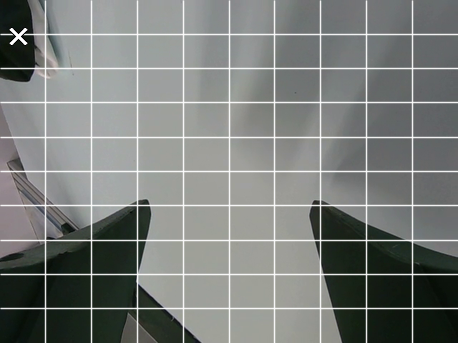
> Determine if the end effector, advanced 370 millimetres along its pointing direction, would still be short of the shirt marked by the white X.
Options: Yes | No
No
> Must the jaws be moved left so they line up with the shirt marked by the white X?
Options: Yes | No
Yes
